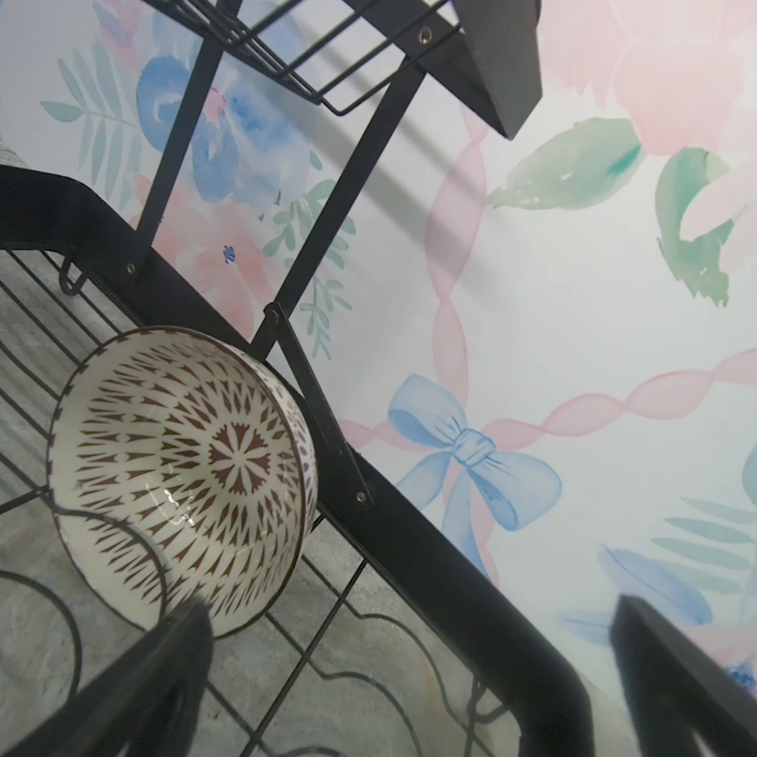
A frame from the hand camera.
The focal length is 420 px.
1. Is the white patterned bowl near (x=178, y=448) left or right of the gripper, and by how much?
Close to 4.5 inches to the left.
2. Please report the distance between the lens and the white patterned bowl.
Maybe 7.8 inches.
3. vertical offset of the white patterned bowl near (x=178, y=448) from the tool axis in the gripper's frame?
The gripper should go 1.1 inches down.
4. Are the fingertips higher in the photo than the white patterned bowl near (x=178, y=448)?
No.
